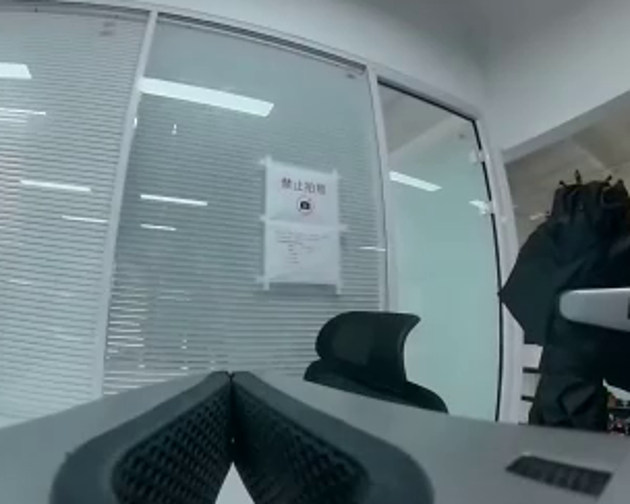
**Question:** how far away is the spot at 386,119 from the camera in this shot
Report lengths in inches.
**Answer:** Maybe 58 inches.

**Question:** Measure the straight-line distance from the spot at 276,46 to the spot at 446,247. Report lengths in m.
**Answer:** Around 1.24 meters.

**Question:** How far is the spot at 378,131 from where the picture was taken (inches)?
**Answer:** Roughly 55 inches from the viewpoint.

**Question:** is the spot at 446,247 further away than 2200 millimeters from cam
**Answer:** No

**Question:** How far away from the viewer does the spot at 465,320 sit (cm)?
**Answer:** That's 159 centimeters.

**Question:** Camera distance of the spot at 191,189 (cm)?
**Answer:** It's about 96 centimeters away.

